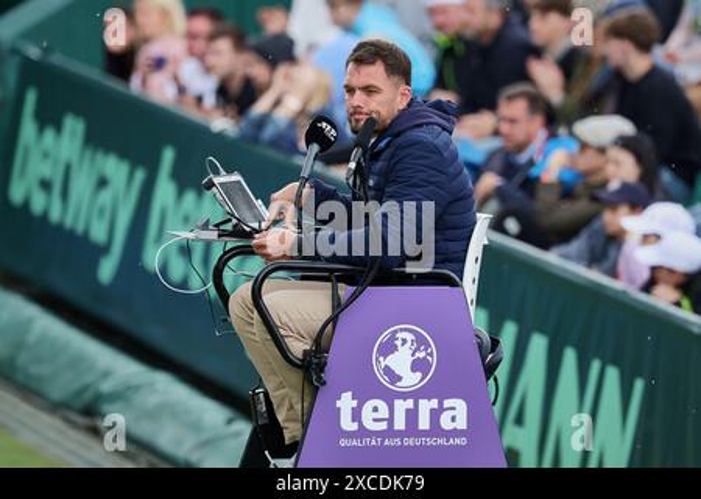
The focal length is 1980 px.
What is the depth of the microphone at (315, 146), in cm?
689.1
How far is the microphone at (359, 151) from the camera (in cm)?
677.7
